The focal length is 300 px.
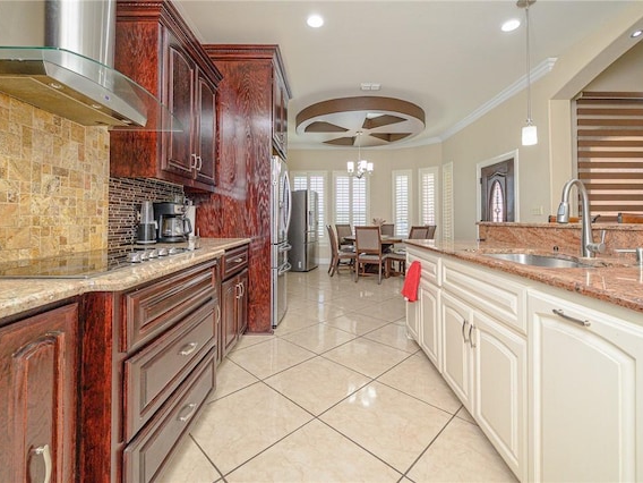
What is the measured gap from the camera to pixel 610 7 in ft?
8.89

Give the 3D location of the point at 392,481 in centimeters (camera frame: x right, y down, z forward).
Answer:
(28, 96, 121)

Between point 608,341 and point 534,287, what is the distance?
302 millimetres

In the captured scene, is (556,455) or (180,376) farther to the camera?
(180,376)

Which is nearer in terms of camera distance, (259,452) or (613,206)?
(259,452)

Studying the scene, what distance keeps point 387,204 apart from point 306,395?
6174 mm

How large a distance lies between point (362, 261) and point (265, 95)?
3.30 m

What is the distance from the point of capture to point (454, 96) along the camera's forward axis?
4569mm

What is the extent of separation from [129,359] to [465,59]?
423cm

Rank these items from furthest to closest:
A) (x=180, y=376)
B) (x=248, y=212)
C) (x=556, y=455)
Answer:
(x=248, y=212)
(x=180, y=376)
(x=556, y=455)

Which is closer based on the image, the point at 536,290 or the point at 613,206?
the point at 536,290

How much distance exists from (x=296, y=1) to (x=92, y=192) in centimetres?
222

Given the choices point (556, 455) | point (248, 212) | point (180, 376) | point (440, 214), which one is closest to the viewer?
point (556, 455)

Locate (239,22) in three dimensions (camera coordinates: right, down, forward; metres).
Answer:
(-0.76, -2.01, 2.71)

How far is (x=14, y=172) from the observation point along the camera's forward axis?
1.19m

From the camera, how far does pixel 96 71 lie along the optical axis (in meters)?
1.08

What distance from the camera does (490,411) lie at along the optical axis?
1.33 meters

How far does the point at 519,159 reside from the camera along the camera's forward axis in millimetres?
4215

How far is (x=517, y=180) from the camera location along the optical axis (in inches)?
167

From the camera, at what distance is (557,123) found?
12.0ft

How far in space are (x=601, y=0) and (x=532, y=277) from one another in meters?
3.13

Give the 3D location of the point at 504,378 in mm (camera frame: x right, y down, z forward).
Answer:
(732, 549, 1228)

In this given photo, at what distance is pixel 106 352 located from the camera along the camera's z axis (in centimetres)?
84
